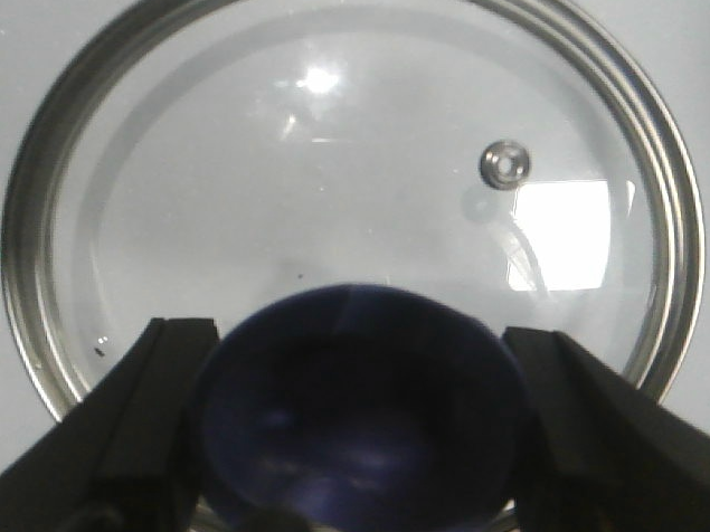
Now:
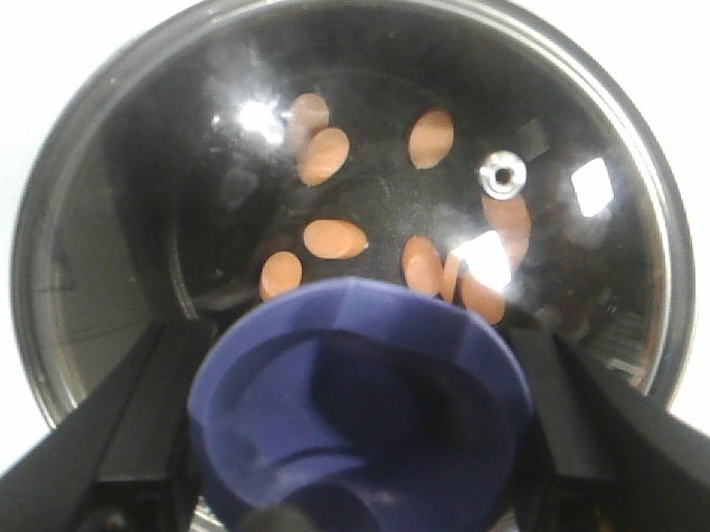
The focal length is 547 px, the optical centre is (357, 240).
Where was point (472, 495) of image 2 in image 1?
moved
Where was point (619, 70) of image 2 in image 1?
out of view
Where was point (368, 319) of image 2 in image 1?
moved
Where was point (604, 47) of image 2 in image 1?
out of view
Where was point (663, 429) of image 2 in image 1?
on the gripper
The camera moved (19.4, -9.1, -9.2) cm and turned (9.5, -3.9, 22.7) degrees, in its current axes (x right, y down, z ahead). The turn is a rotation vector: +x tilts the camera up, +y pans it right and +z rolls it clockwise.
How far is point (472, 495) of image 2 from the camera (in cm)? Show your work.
In image 1: it moved, so can't triangulate
Depth ≈ 8.4 cm
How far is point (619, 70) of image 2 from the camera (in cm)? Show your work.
In image 1: out of view, so can't triangulate
Depth ≈ 23.6 cm
